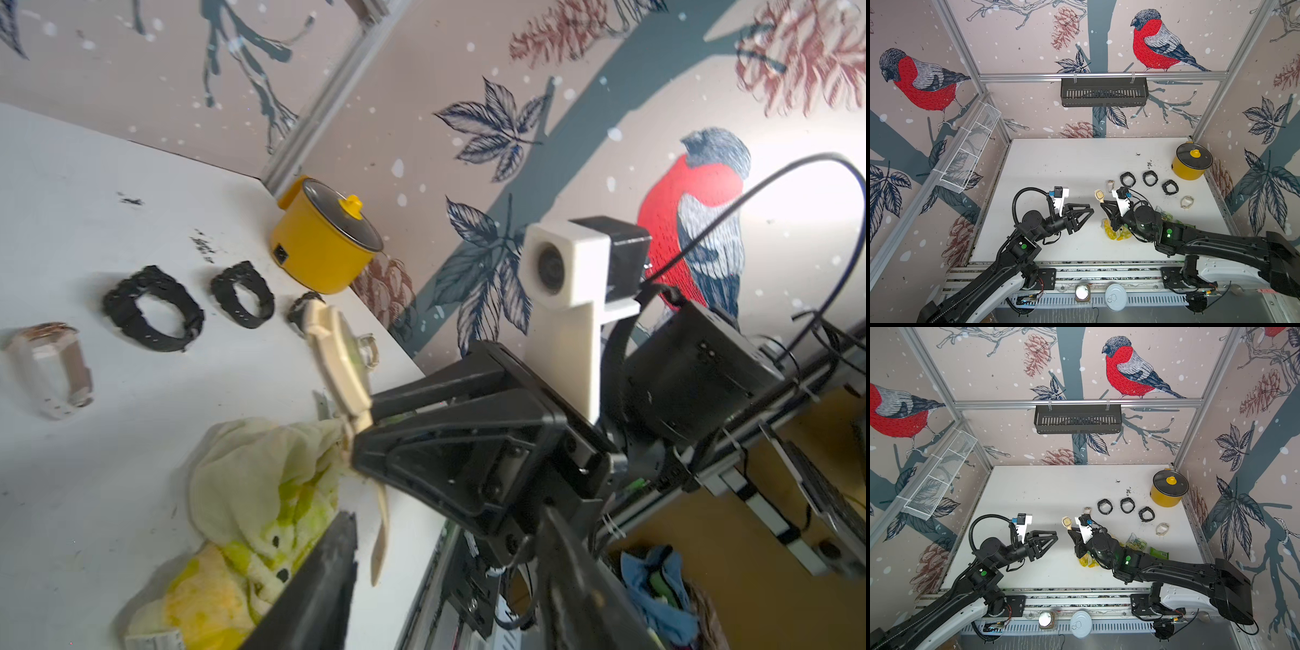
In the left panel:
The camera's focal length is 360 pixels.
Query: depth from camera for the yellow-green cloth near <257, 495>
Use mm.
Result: ~290 mm
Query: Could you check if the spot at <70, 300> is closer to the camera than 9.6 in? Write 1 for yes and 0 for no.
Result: 0
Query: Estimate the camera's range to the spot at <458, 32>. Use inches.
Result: ~27.4 in
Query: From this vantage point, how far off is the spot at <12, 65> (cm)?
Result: ~44.8 cm
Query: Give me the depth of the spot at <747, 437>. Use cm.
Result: ~63.8 cm
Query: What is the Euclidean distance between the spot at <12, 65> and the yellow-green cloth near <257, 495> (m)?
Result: ~0.577 m
